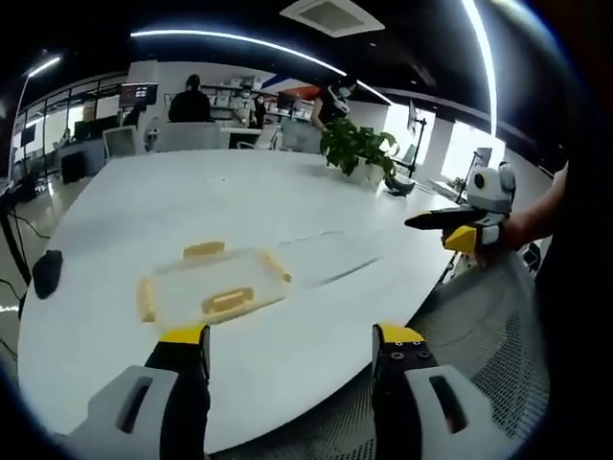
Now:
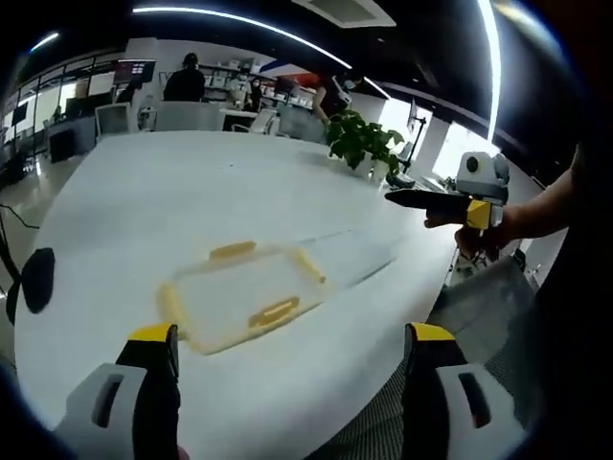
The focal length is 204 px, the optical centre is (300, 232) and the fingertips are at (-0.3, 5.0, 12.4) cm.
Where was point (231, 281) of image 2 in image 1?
[200, 276]
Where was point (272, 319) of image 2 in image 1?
[225, 307]
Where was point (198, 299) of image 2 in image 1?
[169, 290]
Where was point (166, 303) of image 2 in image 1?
[142, 294]
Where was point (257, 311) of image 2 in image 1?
[208, 298]
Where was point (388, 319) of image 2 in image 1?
[356, 317]
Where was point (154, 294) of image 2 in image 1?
[136, 287]
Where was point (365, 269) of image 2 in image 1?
[338, 270]
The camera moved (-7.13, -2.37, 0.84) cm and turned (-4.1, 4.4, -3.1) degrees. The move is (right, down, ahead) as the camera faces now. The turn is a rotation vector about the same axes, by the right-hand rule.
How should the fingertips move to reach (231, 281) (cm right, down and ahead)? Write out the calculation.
In image 1: (200, 276)
Lens distortion: too large to triangulate
Depth ≈ 22.8 cm
Right of the camera ≈ -8.2 cm
Down from the camera ≈ 5.8 cm
Offset = (right, down, depth) − fingertips = (-8.2, 5.8, 22.8) − (-0.3, 5.0, 12.4) = (-7.9, 0.8, 10.4) cm
Between the fingers? no
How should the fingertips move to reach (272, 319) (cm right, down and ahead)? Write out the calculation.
In image 1: (225, 307)
Lens distortion: too large to triangulate
Depth ≈ 18.5 cm
Right of the camera ≈ -2.7 cm
Down from the camera ≈ 8.5 cm
Offset = (right, down, depth) − fingertips = (-2.7, 8.5, 18.5) − (-0.3, 5.0, 12.4) = (-2.4, 3.5, 6.1) cm
Between the fingers? no
